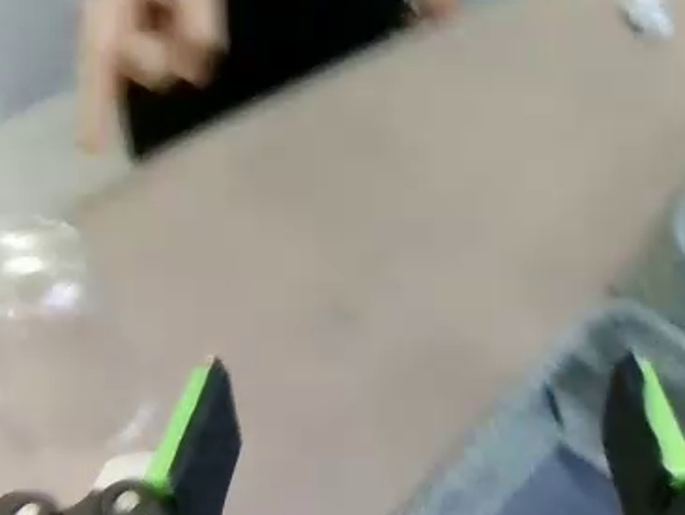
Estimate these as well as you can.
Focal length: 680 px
Euclidean the point at (620, 83)–the point at (388, 233) (inches)	13
lens-to-point at (620, 83) distance (inches)	24
the point at (388, 233) depth estimate (inches)	17
the point at (313, 205) range from camera (inches)	18
true distance the point at (450, 300) to the point at (350, 392) (inches)	4
